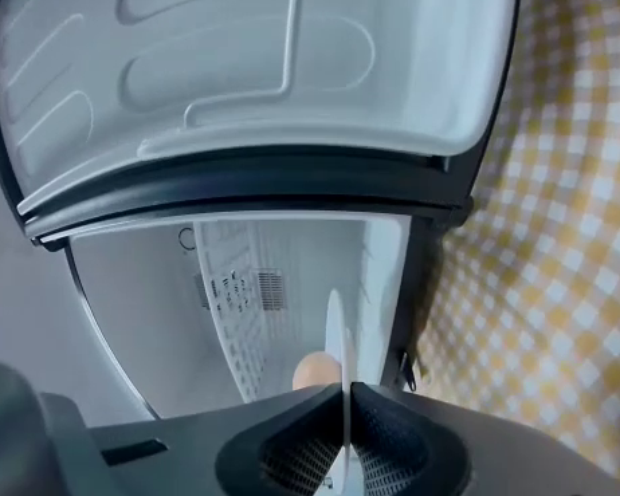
Q1. Where along the depth axis is the surface at column 490, row 310, counting from the camera? Reply in plain English.
A1. The surface at column 490, row 310 sits 0.106 meters from the camera.

Q2. Which is closer: the surface at column 169, row 373, the surface at column 397, row 294? Reply in plain English.
A2. When the surface at column 169, row 373 and the surface at column 397, row 294 are compared by distance to the camera, the closer is the surface at column 397, row 294.

Q3. I want to know how far the surface at column 462, row 240 is from the camera. Reply in plain English.
A3. From the lens, the surface at column 462, row 240 is about 0.147 meters away.

Q4. camera to the surface at column 408, row 321 distance pls
Reply in plain English.
A4. The range from the camera to the surface at column 408, row 321 is 0.187 meters.

Q5. Please report the distance between the lens and the surface at column 411, row 385. Reply in plain English.
A5. The distance from the camera to the surface at column 411, row 385 is 0.188 meters.

Q6. Compute the depth of the surface at column 298, row 333 in camera coordinates. Reply in plain English.
A6. The surface at column 298, row 333 appears at a camera distance of 0.442 meters.

Q7. If you stretched a string from the surface at column 408, row 321 straight to the surface at column 462, row 240, how long would it be? Reply in plain English.
A7. The surface at column 408, row 321 and the surface at column 462, row 240 sit about 0.099 meters from each other.

